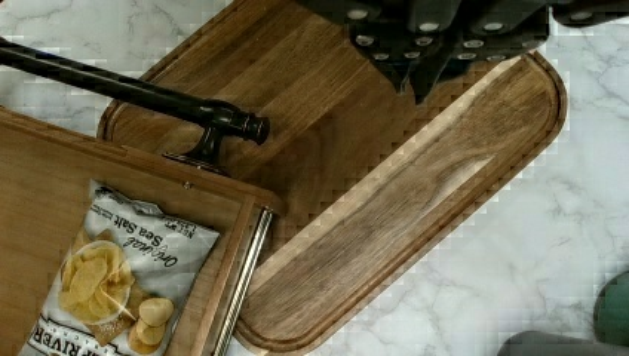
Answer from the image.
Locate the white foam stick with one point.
can't see any white foam stick
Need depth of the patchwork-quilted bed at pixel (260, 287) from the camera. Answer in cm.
patchwork-quilted bed not found
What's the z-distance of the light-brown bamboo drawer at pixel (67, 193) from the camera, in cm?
41.8 centimeters
